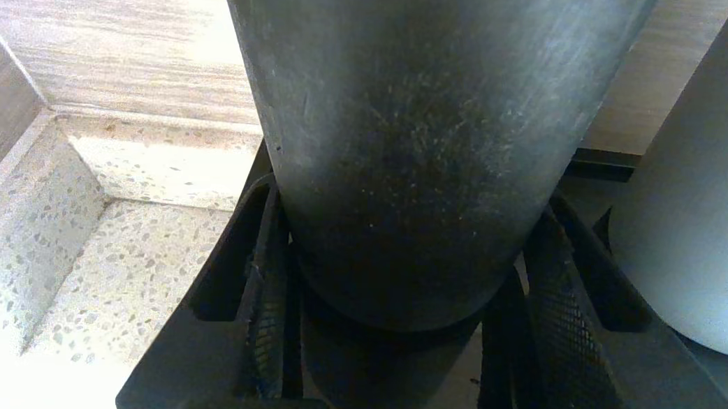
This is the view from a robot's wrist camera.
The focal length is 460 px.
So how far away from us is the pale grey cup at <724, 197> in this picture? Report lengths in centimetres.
9.1 centimetres
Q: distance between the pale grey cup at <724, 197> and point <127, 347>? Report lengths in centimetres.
19.7 centimetres
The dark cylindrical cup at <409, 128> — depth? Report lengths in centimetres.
5.1 centimetres
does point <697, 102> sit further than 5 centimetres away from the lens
yep
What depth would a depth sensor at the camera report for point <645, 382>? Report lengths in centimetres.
5.5 centimetres
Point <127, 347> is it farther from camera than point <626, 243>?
yep
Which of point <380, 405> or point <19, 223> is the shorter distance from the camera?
point <380, 405>
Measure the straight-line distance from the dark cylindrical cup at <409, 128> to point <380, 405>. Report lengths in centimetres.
7.6 centimetres
